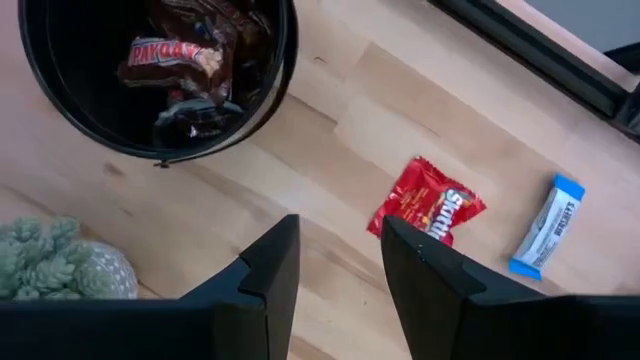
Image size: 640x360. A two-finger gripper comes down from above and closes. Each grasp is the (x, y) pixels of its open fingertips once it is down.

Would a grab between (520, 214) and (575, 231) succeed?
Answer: Yes

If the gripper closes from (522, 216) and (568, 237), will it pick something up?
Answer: Yes

